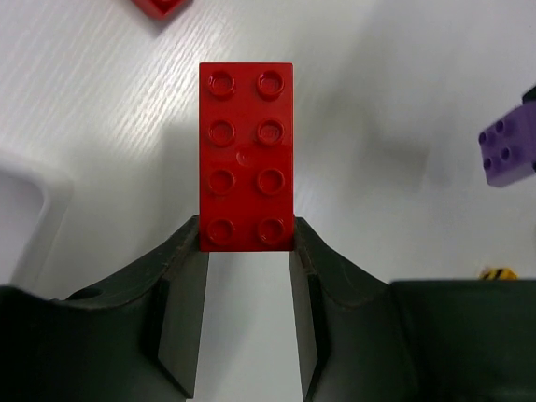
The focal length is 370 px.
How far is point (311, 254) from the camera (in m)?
0.10
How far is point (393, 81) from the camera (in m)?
0.25
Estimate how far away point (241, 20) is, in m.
0.21
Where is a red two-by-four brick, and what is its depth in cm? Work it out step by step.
Position in the image: (246, 154)
Edge pixels: (246, 62), (247, 251)
Size in the image = √((247 − 246)² + (251 − 62)²) = 189 px
Physical size ≈ 6.5 cm
Depth = focal length × physical size / size in the image = 370 × 6.5 / 189 = 12.7 cm
